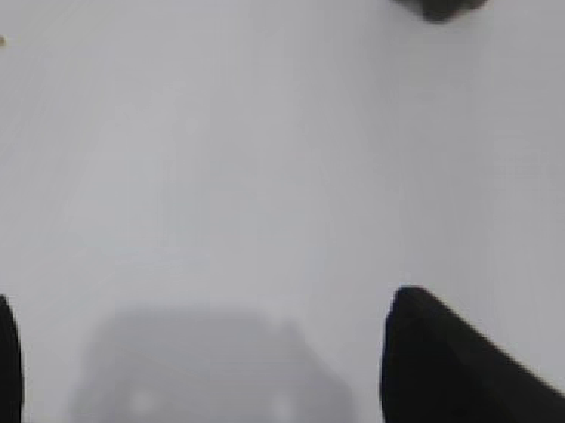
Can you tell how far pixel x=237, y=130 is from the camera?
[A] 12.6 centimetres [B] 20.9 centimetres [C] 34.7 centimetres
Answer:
C
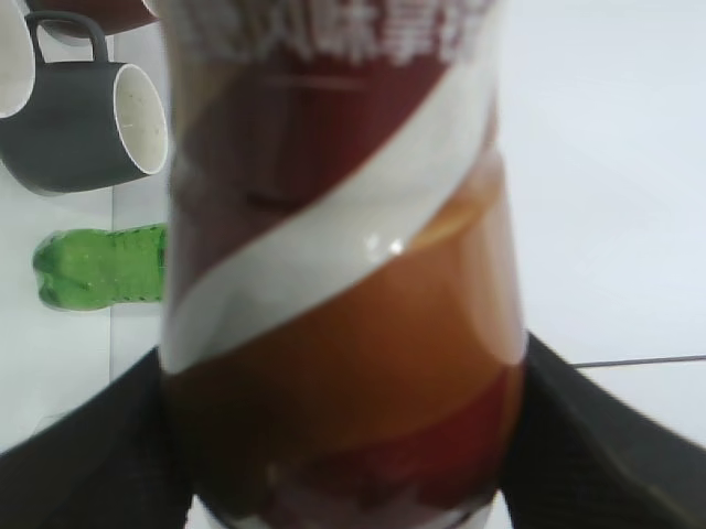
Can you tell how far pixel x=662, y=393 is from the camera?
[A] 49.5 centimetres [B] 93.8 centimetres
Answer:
A
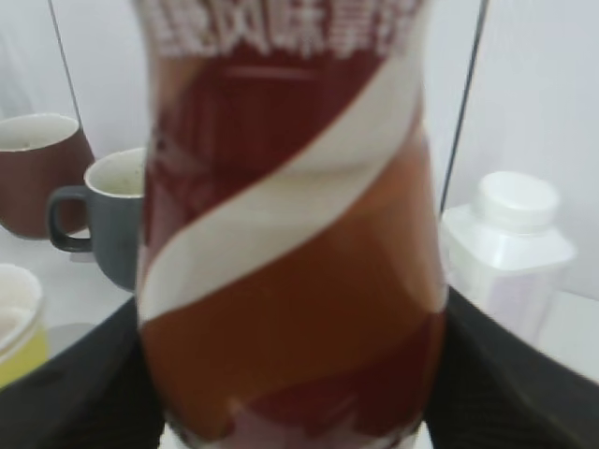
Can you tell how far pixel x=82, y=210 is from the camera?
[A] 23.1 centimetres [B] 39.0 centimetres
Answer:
B
